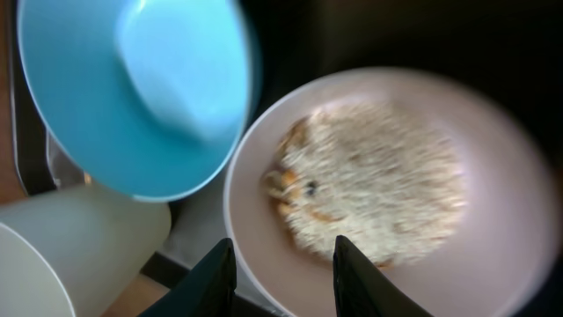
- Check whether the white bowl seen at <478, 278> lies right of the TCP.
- yes
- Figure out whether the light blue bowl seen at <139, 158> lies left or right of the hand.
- left
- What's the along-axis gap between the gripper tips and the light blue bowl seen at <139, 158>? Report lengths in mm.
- 73 mm
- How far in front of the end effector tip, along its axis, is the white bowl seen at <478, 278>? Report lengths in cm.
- 3.1 cm
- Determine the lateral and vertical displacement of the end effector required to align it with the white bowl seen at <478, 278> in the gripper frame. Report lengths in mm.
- right 98 mm, down 41 mm
